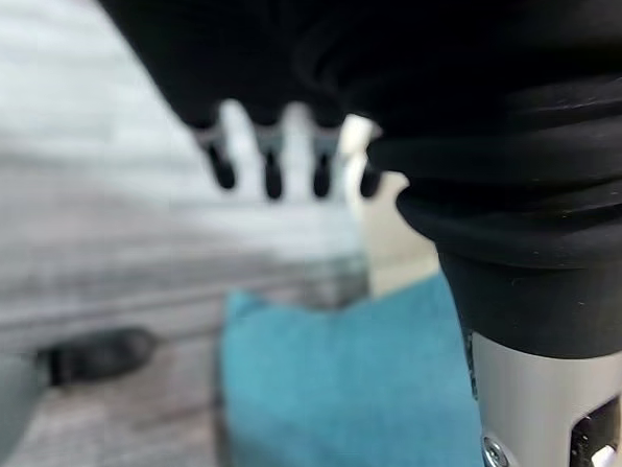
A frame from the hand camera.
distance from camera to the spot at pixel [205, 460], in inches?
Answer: 20.2 in
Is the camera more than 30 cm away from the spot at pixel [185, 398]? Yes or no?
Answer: Yes
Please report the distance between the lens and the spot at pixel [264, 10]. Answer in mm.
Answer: 69 mm
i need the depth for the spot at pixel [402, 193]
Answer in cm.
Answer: 8.4 cm
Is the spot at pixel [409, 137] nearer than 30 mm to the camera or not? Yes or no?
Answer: No
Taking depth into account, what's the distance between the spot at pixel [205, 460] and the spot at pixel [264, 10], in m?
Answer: 0.630 m
